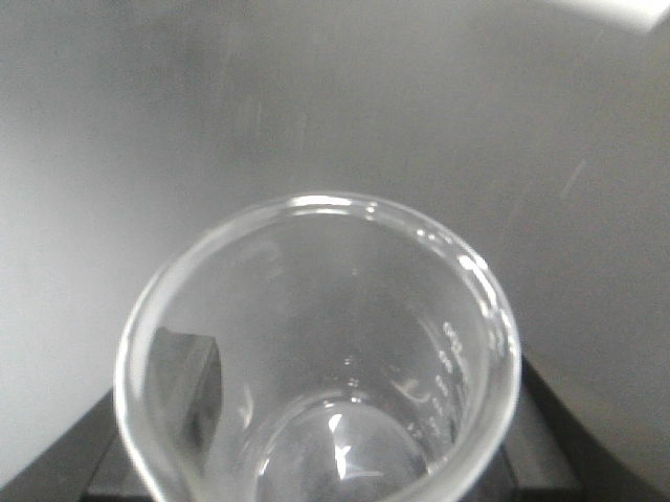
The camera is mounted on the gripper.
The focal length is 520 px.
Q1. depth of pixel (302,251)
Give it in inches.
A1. 4 in

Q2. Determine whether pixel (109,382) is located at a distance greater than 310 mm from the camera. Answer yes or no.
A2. no

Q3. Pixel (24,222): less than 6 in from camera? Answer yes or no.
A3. no

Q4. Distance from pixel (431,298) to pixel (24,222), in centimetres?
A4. 26 cm

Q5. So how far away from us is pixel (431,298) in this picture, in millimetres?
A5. 101 mm

